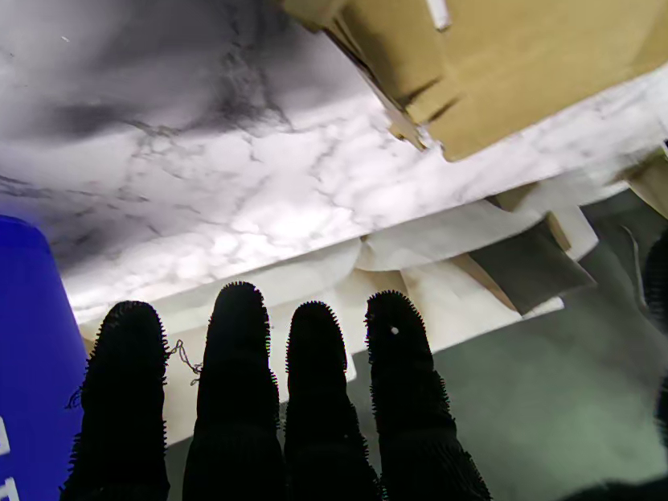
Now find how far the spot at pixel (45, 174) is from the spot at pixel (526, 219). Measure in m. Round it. Somewhere around 0.88 metres.
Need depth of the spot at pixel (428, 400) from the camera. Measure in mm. 112 millimetres or so.
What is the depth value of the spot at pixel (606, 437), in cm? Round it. Somewhere near 76 centimetres.
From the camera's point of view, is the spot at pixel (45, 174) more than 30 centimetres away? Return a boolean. False
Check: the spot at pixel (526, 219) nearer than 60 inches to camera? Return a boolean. True
